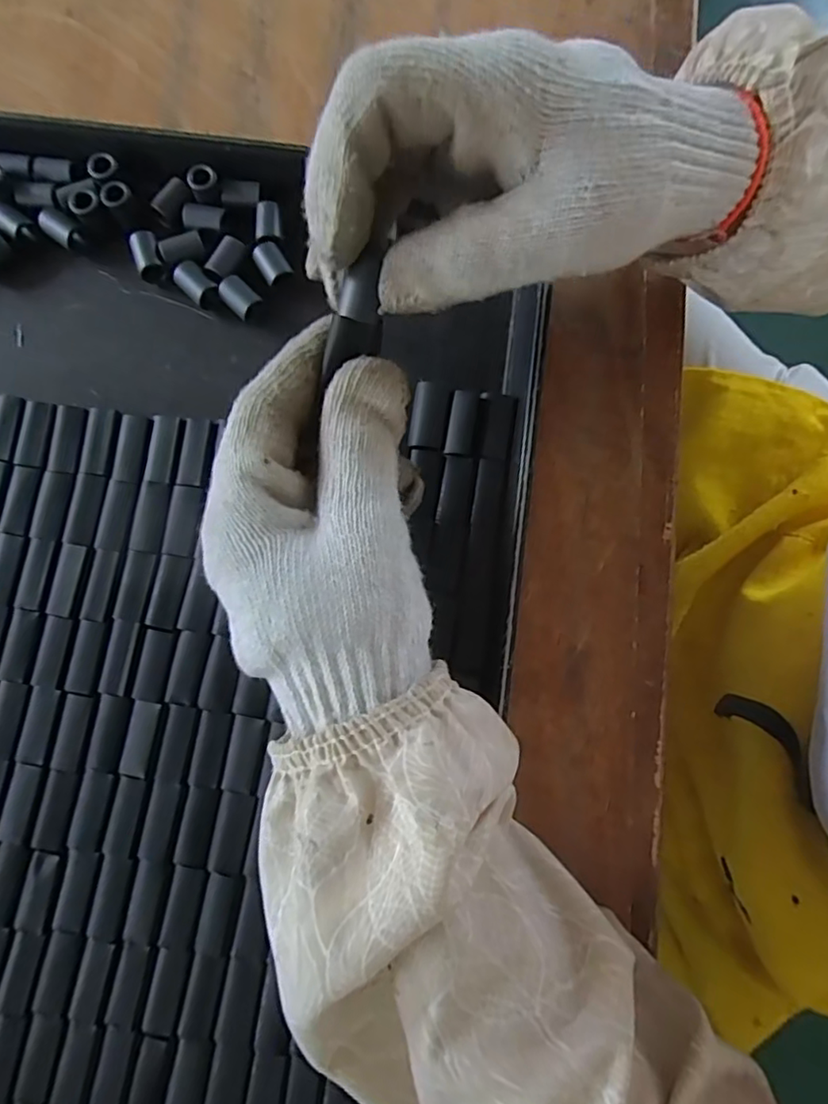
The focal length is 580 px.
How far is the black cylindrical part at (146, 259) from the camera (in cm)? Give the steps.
Edges: (139, 230), (153, 282)
Physical size ≈ 2.7 cm
Size in the image = √((153 - 139)² + (282 - 230)²) = 54 px
Depth = focal length · physical size / size in the image = 580 · 2.7 / 54 = 29.0 cm
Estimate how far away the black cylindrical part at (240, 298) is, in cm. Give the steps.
Edges: (221, 280), (252, 310)
Physical size ≈ 2.1 cm
Size in the image = √((252 - 221)² + (310 - 280)²) = 43 px
Depth = focal length · physical size / size in the image = 580 · 2.1 / 43 = 28.3 cm
